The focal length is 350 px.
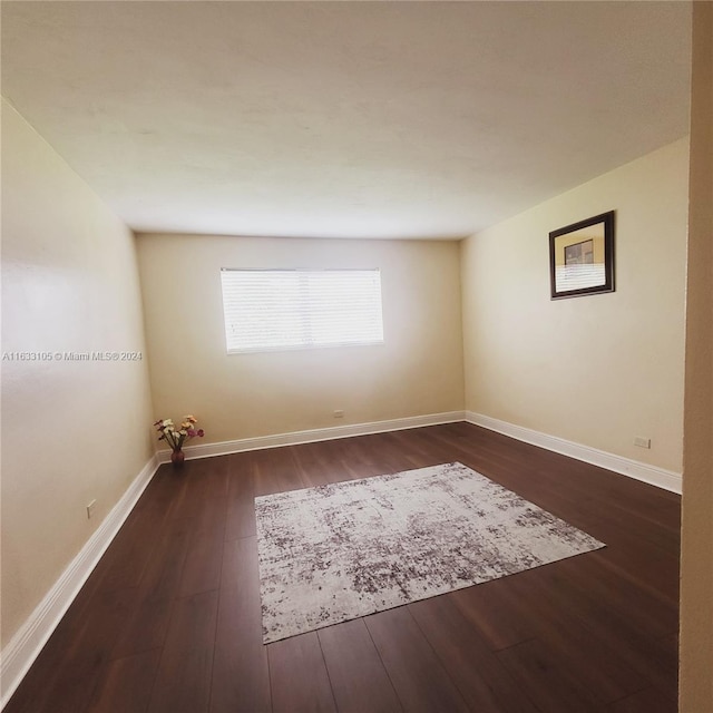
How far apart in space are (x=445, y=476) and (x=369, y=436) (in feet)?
4.85

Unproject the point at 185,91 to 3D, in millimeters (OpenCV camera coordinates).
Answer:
(-793, -1226, 1604)

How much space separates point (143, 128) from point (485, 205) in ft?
9.34

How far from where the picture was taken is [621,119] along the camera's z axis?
2008 mm

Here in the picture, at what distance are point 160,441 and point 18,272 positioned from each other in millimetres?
2609

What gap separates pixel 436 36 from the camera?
4.48ft

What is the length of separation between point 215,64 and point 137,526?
2.80 metres

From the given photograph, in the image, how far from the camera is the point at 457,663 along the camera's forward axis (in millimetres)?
1331

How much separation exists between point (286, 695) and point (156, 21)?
8.07 feet

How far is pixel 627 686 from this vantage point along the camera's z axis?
1.20 meters

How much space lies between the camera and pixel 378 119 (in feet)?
6.23

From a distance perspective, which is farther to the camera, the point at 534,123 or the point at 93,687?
the point at 534,123

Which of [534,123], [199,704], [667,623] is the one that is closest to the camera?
[199,704]

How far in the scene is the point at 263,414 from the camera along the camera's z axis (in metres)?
4.09

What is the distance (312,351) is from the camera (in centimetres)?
425

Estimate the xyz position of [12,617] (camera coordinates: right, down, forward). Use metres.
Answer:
(-1.36, 1.03, 1.37)

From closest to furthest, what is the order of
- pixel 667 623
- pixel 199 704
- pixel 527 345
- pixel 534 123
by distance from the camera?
pixel 199 704, pixel 667 623, pixel 534 123, pixel 527 345

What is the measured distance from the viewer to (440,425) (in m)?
4.74

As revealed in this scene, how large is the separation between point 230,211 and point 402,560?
121 inches

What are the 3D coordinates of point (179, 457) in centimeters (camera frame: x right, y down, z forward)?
(-181, 103, 354)

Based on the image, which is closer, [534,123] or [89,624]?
[89,624]

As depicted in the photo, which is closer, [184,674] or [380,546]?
[184,674]

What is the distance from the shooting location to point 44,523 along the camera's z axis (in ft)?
5.35
